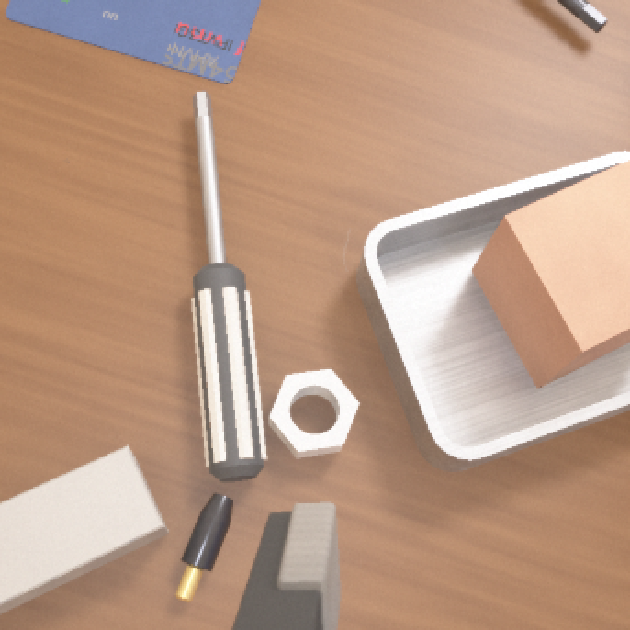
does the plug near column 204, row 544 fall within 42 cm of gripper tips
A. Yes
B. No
A

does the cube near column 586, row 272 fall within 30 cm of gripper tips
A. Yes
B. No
A

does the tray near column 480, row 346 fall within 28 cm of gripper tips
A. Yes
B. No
A

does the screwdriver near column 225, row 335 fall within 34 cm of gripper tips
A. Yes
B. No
A

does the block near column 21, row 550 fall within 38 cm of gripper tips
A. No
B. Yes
B

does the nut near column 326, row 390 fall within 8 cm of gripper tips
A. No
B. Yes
A

